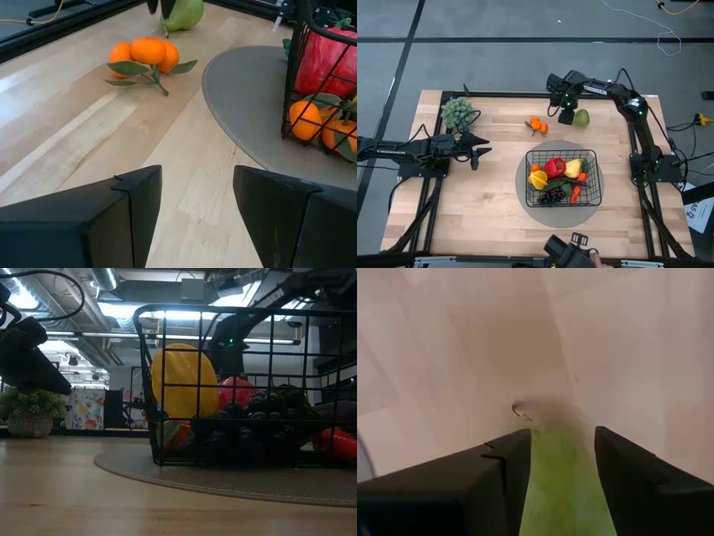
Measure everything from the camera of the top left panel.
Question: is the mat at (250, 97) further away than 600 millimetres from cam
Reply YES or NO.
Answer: NO

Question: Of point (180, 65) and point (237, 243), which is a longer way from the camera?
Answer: point (180, 65)

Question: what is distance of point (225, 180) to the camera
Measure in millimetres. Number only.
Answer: 233

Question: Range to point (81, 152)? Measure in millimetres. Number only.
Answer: 232

